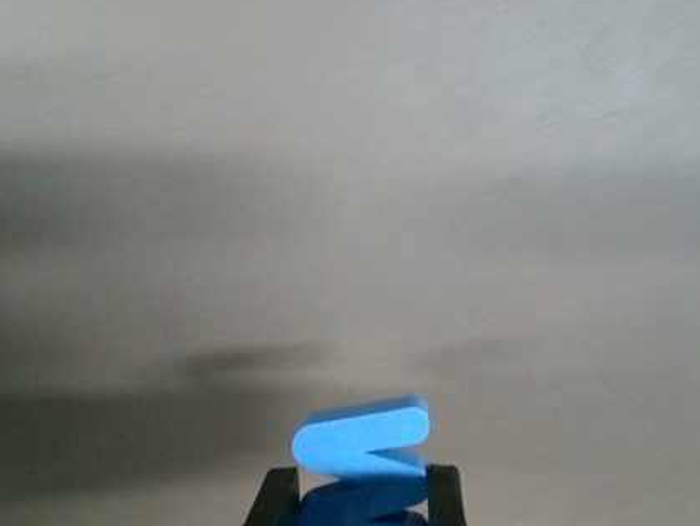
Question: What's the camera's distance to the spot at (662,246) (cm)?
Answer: 23.0

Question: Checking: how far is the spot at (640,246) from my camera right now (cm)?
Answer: 22.9

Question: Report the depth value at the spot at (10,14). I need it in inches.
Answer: 7.9

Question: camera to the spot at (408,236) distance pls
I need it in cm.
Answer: 22.2

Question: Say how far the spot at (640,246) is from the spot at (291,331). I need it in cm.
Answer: 12.9

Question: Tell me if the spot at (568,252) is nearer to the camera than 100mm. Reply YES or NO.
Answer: NO.

